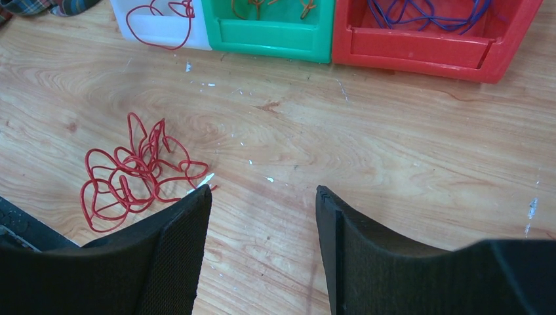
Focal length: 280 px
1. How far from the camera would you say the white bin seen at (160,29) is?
roughly 29.1 cm
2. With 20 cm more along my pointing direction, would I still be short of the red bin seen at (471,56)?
no
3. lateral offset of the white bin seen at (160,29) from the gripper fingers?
left by 11.4 cm
